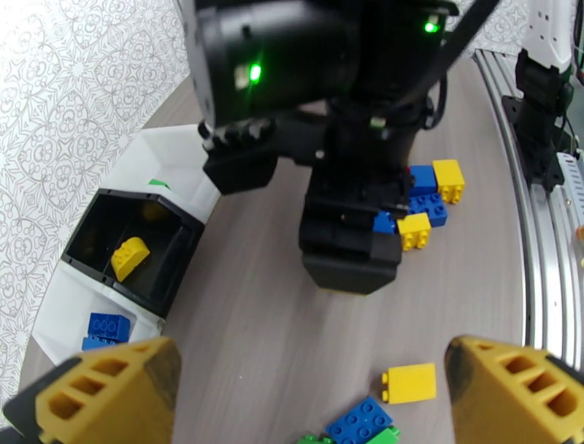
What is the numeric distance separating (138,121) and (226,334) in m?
0.56

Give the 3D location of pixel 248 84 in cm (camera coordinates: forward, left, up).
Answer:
(9.2, 1.9, 4.2)

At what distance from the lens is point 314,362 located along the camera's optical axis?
0.26 meters

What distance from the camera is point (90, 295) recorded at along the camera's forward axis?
1.111ft

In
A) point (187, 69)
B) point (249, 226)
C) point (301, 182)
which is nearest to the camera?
point (249, 226)

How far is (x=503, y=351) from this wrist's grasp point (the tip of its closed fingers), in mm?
62

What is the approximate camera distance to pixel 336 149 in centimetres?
17.5

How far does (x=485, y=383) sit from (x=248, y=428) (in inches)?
9.72

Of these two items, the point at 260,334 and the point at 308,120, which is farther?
the point at 260,334

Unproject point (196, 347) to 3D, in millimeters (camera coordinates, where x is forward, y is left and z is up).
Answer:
(285, 116, -143)

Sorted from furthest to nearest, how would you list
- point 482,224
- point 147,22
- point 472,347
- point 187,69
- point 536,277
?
point 187,69 → point 147,22 → point 482,224 → point 536,277 → point 472,347

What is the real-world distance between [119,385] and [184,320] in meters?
0.28

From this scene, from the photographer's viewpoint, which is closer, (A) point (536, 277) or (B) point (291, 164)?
(A) point (536, 277)

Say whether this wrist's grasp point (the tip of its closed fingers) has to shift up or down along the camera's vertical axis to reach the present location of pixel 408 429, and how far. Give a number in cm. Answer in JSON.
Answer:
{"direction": "down", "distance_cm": 14.1}

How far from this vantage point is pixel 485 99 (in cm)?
42.5

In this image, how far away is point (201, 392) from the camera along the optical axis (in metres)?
0.25

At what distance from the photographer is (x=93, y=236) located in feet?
1.14

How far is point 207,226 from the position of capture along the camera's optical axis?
1.240ft

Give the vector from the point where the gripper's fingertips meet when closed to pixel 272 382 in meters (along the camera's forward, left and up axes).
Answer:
(0.162, 0.034, -0.111)

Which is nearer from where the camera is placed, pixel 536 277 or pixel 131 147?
pixel 536 277

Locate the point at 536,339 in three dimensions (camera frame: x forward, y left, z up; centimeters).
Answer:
(21.1, -22.9, -12.5)

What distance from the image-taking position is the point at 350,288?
20.2 centimetres

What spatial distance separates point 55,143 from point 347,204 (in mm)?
568

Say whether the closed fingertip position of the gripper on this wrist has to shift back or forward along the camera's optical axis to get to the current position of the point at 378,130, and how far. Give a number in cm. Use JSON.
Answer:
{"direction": "forward", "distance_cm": 6.0}

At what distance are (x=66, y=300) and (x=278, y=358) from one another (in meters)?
0.30

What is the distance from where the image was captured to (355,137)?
0.520 feet

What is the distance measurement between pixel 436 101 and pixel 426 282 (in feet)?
0.98
